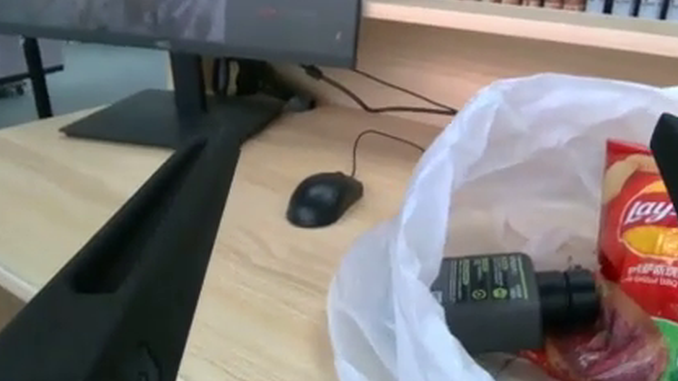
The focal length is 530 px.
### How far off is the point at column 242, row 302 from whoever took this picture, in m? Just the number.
0.411

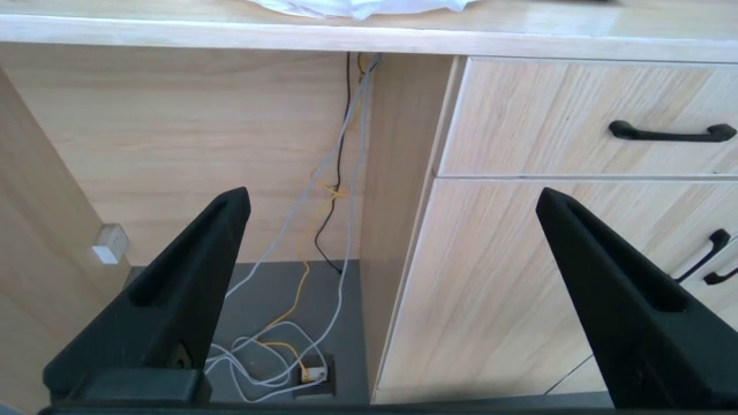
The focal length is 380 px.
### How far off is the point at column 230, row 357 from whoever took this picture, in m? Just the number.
1.030

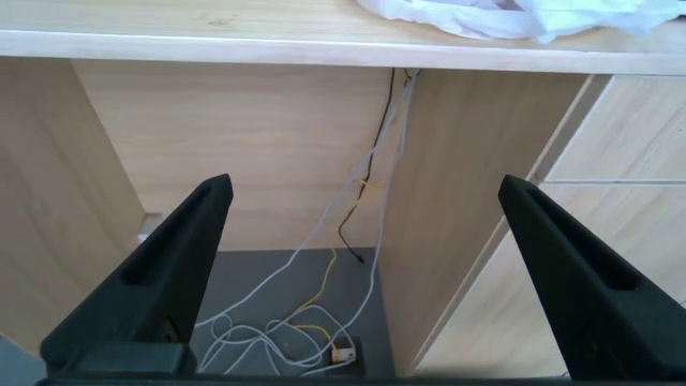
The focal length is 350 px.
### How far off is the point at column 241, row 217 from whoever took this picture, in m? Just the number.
1.082

